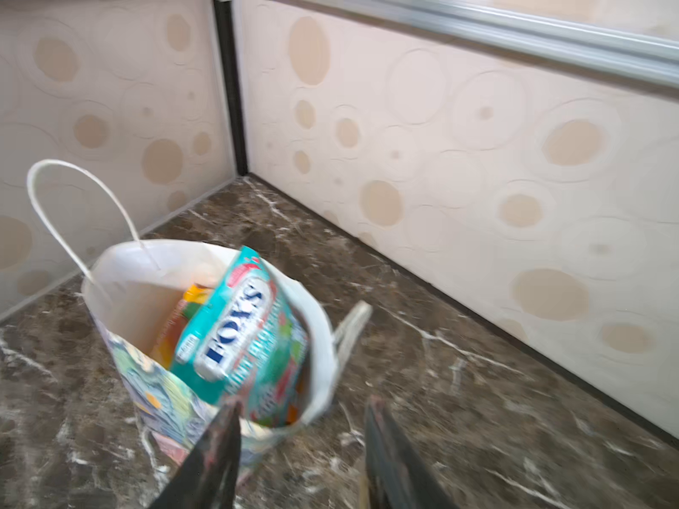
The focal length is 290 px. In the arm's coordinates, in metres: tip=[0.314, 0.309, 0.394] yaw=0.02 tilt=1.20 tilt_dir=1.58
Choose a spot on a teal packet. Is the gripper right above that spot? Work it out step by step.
Teal packet: pixel (242, 346)
Where the gripper would land: (290, 501)
Offset right in the picture ≈ -0.048 m
Offset up in the picture ≈ 0.092 m
Picture right, in the arm's axes = (cos(yaw), sin(yaw)) = (cos(0.02), sin(0.02)) = (1.000, 0.020)
Picture up, in the arm's axes = (-sin(yaw), cos(yaw)) = (-0.020, 1.000)
Move = offset right × picture right + offset up × picture up = -0.048 × (1.000, 0.020) + 0.092 × (-0.020, 1.000) = (-0.050, 0.091) m
Target = tip + move = (0.314, 0.309) + (-0.050, 0.091) = (0.264, 0.400) m
Length of the move = √((-0.050)² + 0.091²) = 0.104 m
Lined up (within 0.02 m)? 0.104 ≥ 0.02, so no
